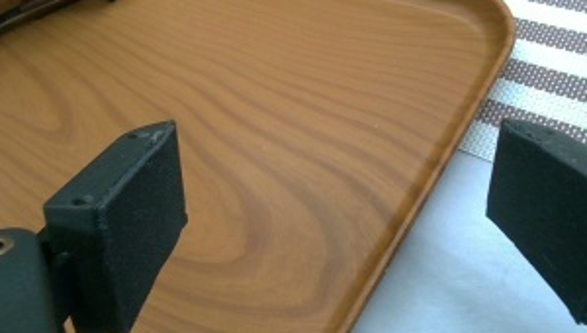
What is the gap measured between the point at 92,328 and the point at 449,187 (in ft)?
0.383

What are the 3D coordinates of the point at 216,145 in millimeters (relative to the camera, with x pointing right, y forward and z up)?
(-32, 181, 9)

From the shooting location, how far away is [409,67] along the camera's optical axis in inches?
6.85

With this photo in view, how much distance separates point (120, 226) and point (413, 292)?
9.4 centimetres

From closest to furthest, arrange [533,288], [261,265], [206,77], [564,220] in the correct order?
1. [564,220]
2. [533,288]
3. [261,265]
4. [206,77]

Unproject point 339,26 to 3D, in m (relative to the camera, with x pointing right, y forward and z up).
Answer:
(0.022, 0.197, 0.066)

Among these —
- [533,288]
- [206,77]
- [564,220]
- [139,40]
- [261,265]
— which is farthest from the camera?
[139,40]

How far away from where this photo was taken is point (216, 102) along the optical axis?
0.193 m

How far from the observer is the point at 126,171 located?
3.13 inches

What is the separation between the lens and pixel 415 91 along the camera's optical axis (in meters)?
0.167

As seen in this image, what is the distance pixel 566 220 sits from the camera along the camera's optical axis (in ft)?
0.264

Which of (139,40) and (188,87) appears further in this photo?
(139,40)

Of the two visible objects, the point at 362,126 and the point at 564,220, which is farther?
the point at 362,126

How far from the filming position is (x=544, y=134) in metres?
0.090

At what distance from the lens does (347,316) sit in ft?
0.408

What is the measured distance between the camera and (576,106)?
150mm

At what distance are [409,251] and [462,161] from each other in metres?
0.039

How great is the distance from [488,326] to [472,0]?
0.129m

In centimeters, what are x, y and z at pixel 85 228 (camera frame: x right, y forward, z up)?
(-3.4, 7.0, -1.0)

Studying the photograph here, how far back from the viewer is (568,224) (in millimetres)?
80

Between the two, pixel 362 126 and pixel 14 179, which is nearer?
pixel 362 126

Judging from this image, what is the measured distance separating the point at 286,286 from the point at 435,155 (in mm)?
69

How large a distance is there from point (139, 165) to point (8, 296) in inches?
1.23
